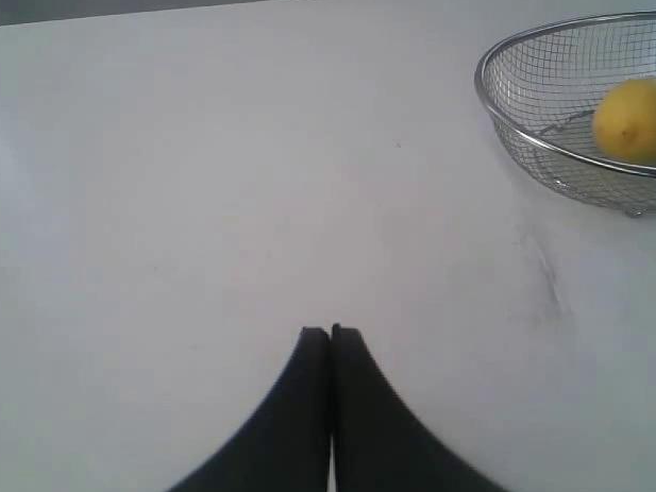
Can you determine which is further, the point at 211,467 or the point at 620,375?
the point at 620,375

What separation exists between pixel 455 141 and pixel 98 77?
0.361 meters

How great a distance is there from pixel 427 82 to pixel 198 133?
8.56 inches

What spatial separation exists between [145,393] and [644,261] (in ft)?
0.943

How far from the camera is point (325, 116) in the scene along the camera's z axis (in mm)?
452

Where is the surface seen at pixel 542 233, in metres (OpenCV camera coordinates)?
(0.136, -0.008, 0.335)

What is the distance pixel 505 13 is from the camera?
595 mm

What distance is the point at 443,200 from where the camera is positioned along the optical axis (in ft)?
1.188

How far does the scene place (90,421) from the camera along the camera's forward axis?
248 millimetres

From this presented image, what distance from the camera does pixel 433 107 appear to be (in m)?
0.456

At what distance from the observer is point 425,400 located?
0.252 m

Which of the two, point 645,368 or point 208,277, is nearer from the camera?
point 645,368

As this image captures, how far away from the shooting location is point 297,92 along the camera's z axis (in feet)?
1.592

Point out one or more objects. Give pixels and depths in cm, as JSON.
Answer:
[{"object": "basket", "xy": [494, 113], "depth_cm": 32.0}, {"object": "lemon", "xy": [631, 120], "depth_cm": 33.7}]

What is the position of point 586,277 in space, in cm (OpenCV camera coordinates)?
(14.8, 1.8, 30.6)

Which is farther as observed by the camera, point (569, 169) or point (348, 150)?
point (348, 150)

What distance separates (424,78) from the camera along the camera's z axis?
19.51 inches

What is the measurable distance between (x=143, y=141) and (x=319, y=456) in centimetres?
40.5
